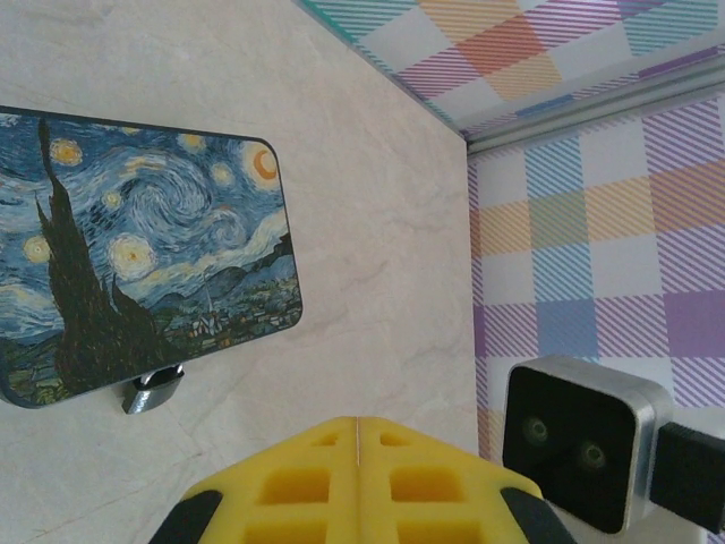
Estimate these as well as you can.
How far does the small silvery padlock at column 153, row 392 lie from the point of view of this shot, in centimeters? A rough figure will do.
27 centimeters, roughly.
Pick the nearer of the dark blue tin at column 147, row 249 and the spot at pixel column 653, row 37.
The dark blue tin at column 147, row 249 is nearer the lens.
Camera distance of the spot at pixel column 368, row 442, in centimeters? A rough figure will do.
The depth is 8 centimeters.
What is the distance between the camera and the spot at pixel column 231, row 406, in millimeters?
Around 344 millimeters.
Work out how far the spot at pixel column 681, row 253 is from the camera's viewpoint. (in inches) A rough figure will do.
It's about 24 inches away.
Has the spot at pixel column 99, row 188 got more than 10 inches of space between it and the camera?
no
